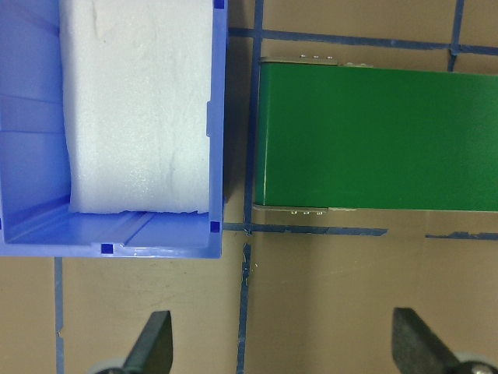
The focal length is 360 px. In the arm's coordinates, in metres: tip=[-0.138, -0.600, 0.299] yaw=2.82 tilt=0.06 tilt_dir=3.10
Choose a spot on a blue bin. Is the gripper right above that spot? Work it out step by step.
Blue bin: at (39, 226)
Spot straight below the gripper: (249, 210)
Error right in the image ≈ -0.215 m
Error up in the image ≈ 0.004 m
Image right, in the arm's axes = (cos(yaw), sin(yaw)) = (cos(2.82), sin(2.82)) = (-0.949, 0.316)
Image up, in the arm's axes = (-sin(yaw), cos(yaw)) = (-0.316, -0.949)
Move = error right * image right + error up * image up = -0.215 * (-0.949, 0.316) + 0.004 * (-0.316, -0.949) = (0.203, -0.072) m
New position = tip + move = (-0.138, -0.600) + (0.203, -0.072) = (0.065, -0.672) m
Distance to move = sqrt(0.203^2 + (-0.072)^2) = 0.215 m
Lined up (within 0.02 m)? 0.215 >= 0.02, so no
